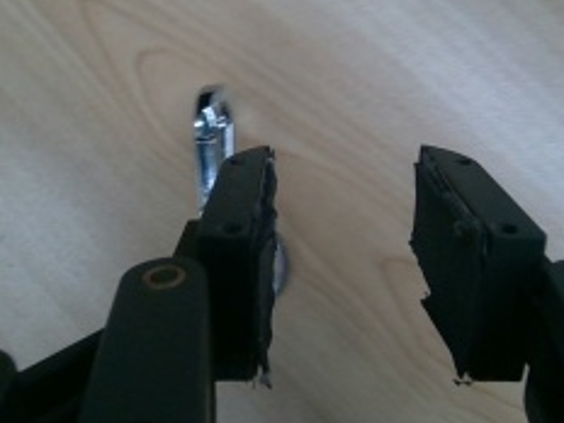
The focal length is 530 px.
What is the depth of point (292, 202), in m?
0.16
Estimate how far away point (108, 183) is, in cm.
16.7
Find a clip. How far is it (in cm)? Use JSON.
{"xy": [210, 139], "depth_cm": 16.2}
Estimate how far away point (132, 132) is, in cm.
16.7
